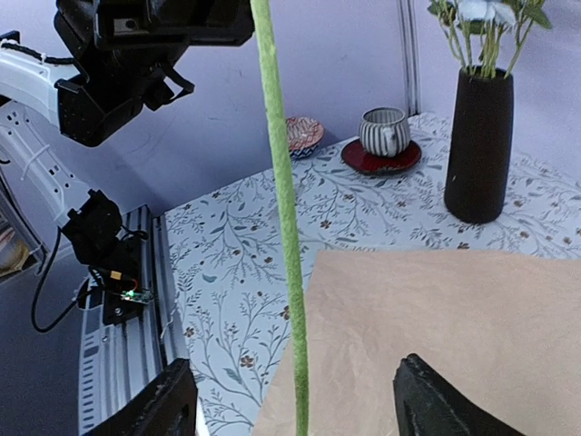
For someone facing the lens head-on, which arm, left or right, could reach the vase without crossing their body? left
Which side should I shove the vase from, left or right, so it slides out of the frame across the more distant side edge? right
